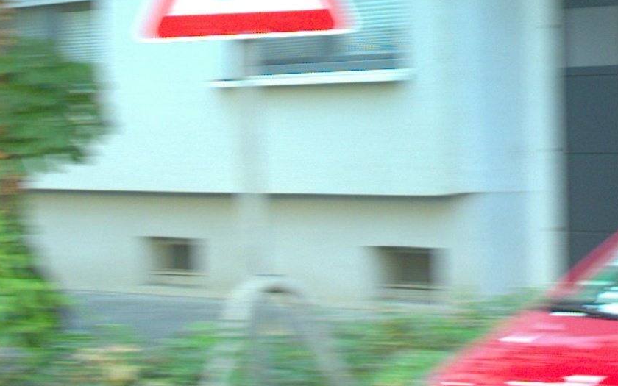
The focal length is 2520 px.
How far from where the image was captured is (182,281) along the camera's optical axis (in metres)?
19.6

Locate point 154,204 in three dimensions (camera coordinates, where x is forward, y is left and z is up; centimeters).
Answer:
(1963, 120, -9)

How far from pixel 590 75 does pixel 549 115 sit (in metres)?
0.37

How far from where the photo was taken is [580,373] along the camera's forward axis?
692 cm

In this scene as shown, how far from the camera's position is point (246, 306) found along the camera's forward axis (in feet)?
60.6

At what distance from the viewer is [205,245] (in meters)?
19.4

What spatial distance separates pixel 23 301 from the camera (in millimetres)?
9579

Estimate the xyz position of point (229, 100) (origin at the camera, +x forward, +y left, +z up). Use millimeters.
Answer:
(18445, 578, 675)

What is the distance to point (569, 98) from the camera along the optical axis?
1648 centimetres

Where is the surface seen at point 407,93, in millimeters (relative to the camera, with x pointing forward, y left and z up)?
(16749, -654, 662)

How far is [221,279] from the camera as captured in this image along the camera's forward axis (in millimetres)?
19030

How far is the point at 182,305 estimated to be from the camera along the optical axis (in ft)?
62.0

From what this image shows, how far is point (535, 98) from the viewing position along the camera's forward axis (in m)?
16.4
